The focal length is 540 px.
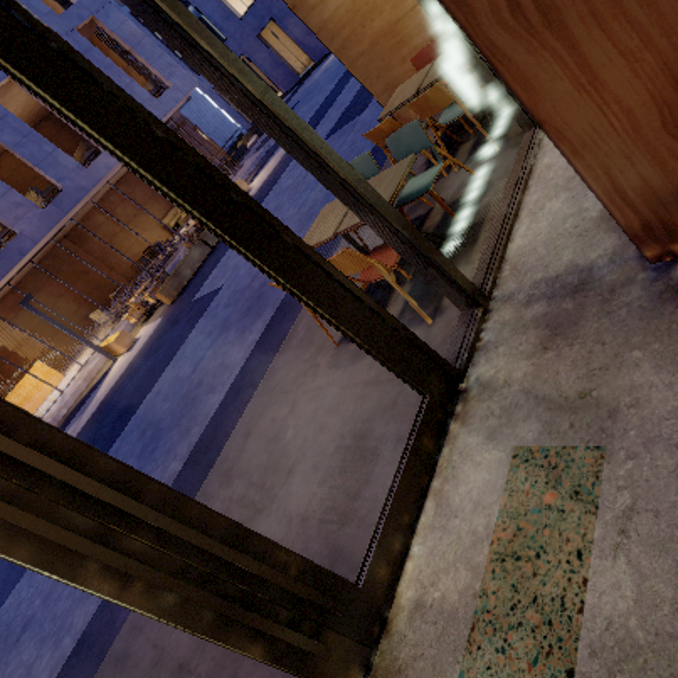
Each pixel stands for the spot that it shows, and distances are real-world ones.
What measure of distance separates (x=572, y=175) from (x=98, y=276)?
25.1 meters

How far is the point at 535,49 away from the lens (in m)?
1.91

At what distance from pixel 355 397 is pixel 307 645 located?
192cm

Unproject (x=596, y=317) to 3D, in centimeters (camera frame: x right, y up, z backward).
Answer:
(136, 12, -270)

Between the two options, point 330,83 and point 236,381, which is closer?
point 236,381

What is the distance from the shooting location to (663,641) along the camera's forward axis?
177cm

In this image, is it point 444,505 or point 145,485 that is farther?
point 444,505

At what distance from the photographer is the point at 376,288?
16.5 feet

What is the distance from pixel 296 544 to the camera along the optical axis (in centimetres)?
368

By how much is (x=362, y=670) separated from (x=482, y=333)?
6.08ft

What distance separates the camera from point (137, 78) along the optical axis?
22.5 m

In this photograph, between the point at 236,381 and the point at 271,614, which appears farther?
the point at 236,381

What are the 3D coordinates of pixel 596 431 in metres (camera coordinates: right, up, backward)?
(1.16, -0.40, -2.35)

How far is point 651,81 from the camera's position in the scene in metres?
1.81

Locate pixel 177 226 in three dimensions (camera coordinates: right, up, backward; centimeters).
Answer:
(-820, 603, -2863)

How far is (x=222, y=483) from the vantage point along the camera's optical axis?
16.7ft

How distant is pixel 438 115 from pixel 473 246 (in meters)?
3.51

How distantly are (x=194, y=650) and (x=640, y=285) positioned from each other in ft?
11.7

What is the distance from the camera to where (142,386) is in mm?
12055

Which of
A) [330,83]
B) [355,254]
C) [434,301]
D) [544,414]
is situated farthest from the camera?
[330,83]

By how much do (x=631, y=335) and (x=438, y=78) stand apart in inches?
140

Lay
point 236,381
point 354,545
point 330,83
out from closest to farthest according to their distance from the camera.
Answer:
point 354,545
point 236,381
point 330,83

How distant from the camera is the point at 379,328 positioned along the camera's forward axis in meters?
2.99
